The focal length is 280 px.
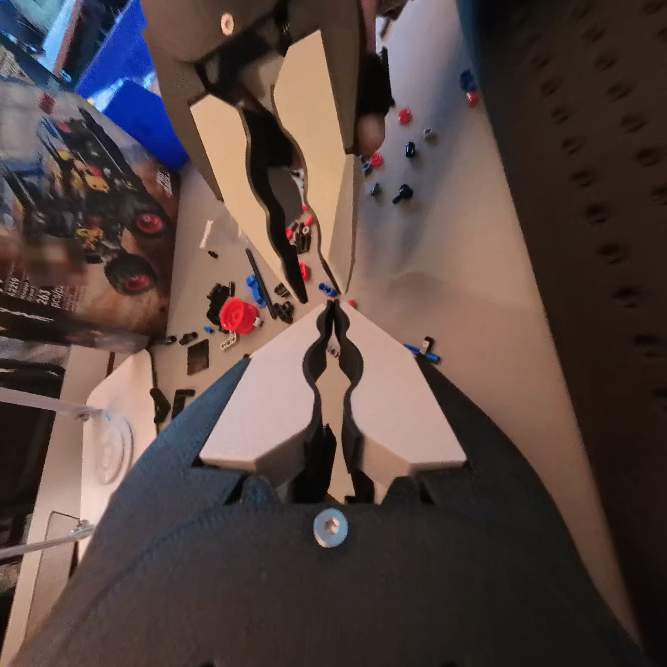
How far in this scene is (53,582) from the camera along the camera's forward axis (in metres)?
0.352

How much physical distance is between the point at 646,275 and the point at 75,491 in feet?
1.945

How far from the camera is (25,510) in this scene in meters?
0.965

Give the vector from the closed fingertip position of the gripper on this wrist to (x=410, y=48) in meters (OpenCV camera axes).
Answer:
(0.068, -0.235, 0.095)

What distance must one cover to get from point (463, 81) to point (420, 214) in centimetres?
10.1

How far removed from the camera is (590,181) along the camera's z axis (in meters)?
0.140

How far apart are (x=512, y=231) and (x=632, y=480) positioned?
0.135 meters

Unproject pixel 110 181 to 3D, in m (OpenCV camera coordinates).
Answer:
(-0.258, -0.175, 0.324)

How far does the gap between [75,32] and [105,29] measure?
0.856 ft

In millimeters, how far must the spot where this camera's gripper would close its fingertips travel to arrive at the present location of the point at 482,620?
127

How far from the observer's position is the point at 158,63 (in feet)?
0.409

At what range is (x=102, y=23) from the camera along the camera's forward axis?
1820 mm

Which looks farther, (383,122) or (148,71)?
(148,71)

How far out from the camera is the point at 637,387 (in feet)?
0.379

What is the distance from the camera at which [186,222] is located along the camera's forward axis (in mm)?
383

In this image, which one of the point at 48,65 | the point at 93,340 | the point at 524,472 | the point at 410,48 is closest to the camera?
the point at 524,472

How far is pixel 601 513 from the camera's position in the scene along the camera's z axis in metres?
0.125

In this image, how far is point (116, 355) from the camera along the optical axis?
1.326ft

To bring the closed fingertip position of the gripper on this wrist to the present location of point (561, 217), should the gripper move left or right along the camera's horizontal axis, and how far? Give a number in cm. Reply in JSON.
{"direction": "right", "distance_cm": 11.7}

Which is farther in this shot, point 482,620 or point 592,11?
point 592,11

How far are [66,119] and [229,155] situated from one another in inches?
12.59

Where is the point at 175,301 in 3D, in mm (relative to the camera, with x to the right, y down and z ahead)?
(-199, -41, 353)

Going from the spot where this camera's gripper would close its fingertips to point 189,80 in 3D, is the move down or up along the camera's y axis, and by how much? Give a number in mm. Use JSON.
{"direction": "up", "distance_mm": 96}

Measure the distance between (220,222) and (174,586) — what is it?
1.191 ft

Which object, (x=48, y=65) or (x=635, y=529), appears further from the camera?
(x=48, y=65)

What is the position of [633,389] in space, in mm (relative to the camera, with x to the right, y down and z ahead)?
(125, 23, 116)

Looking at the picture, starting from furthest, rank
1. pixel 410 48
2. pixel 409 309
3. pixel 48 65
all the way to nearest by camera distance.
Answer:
pixel 48 65, pixel 410 48, pixel 409 309
